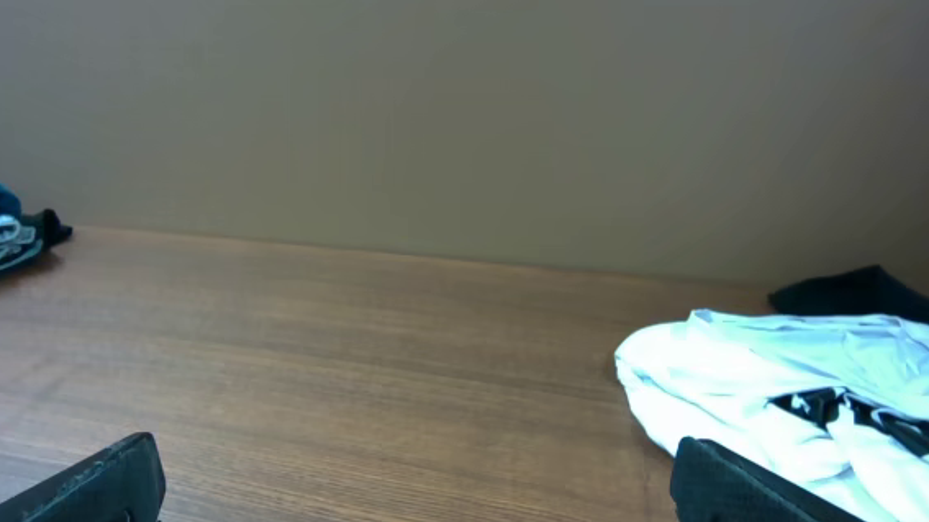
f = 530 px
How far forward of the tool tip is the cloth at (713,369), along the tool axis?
Roughly 28.1 centimeters.
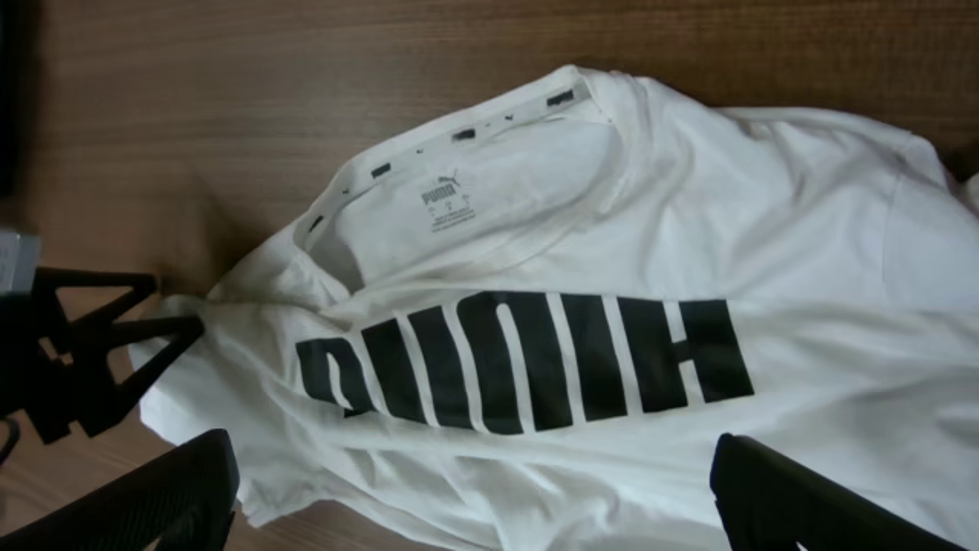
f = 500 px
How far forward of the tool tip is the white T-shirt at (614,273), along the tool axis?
Roughly 16.4 centimeters.
